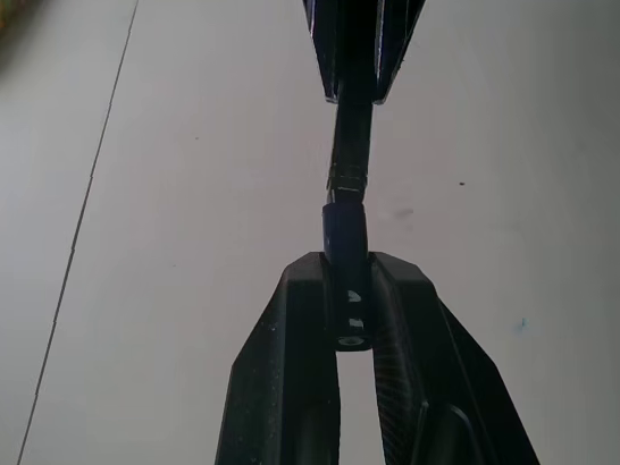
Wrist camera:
point (176, 242)-point (345, 50) closer to camera = point (345, 50)
estimated depth of the marker near (352, 129) = 0.110 meters
point (16, 346) depth value = 0.215 meters
the cap near (344, 237) depth = 0.101 meters
point (261, 323) or point (168, 331) nearer camera = point (261, 323)
measured depth of point (401, 354) = 0.068 meters
